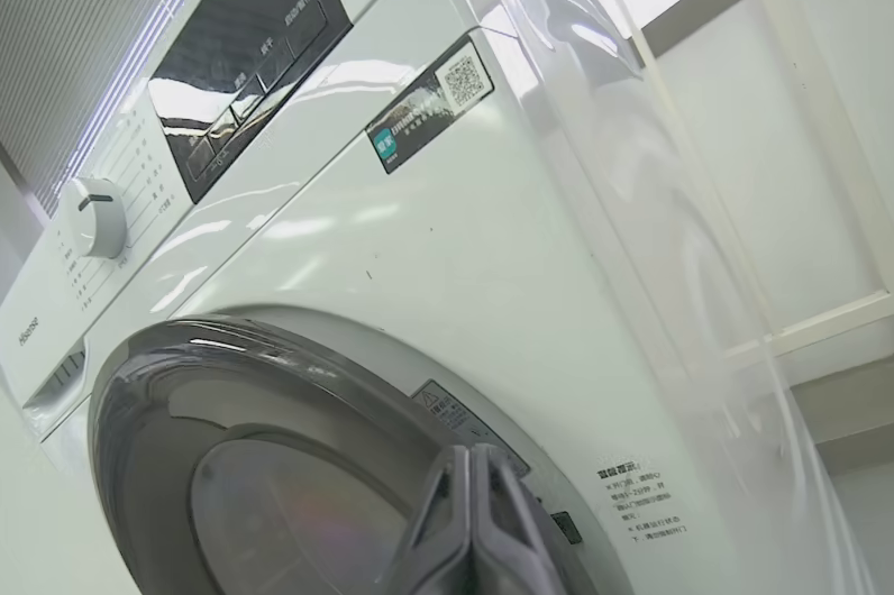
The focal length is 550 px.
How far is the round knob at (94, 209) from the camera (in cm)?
30.7
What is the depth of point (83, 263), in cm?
34.3
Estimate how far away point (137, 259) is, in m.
0.32
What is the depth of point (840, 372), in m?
1.07
